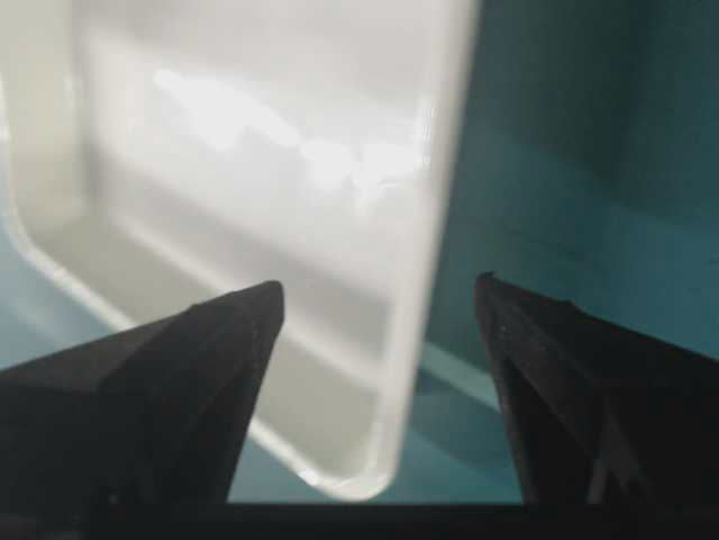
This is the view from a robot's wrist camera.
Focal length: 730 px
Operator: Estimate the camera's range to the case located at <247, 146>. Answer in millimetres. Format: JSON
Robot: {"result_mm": 306}
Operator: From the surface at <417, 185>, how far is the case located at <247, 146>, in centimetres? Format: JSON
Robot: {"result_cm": 8.9}
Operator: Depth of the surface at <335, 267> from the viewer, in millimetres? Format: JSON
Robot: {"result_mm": 293}
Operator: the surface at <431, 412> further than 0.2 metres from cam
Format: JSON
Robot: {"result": true}
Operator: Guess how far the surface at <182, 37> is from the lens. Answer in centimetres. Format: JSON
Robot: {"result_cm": 31.1}
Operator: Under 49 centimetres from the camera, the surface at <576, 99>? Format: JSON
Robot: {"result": true}
